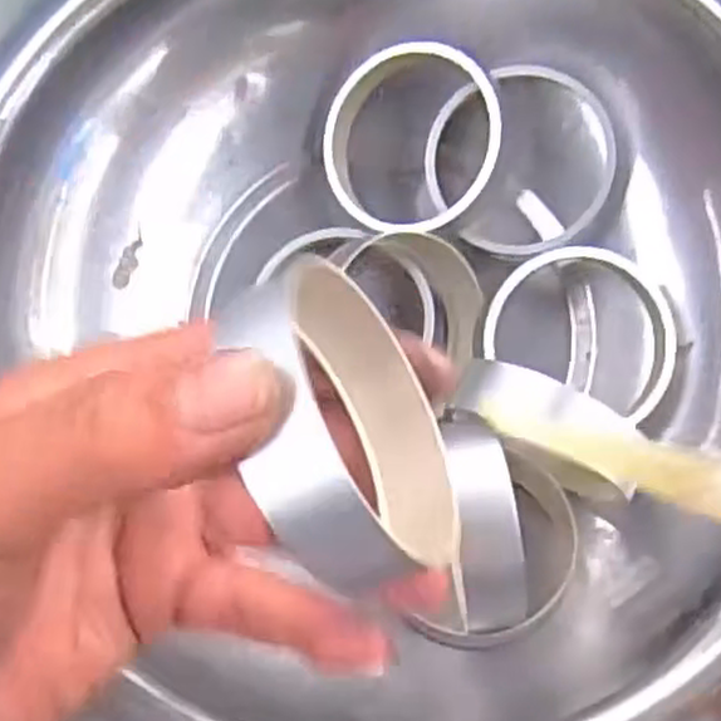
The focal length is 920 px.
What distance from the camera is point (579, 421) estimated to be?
0.927 ft

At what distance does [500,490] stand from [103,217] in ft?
0.485

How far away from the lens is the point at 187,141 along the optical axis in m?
0.304

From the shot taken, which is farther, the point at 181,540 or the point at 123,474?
the point at 181,540

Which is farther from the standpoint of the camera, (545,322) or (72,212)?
(545,322)

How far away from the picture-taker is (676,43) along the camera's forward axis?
0.979 feet

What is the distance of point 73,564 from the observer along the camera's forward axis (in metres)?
0.212

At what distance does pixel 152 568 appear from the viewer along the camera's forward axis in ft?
0.719

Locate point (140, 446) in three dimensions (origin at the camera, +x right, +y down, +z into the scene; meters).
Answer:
(-0.036, 0.014, 0.153)

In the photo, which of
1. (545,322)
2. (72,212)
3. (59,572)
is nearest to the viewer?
(59,572)

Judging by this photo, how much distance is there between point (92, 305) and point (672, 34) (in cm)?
20.4

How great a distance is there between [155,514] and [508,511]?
0.103m

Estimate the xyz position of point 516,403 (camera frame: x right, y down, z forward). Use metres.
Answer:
(0.049, 0.014, 0.290)

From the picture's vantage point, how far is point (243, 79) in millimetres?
310

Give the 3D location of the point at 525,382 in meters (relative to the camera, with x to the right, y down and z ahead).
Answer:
(0.052, 0.007, 0.291)

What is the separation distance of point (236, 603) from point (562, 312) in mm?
179

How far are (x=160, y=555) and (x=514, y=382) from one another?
0.416 ft

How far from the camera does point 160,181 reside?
0.982 feet

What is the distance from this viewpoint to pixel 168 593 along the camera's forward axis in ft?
0.722

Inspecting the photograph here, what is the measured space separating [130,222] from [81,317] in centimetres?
3.4

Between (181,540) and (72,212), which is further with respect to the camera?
(72,212)

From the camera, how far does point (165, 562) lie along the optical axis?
0.719ft

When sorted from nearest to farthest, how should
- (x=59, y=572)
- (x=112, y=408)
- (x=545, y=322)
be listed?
(x=112, y=408) < (x=59, y=572) < (x=545, y=322)
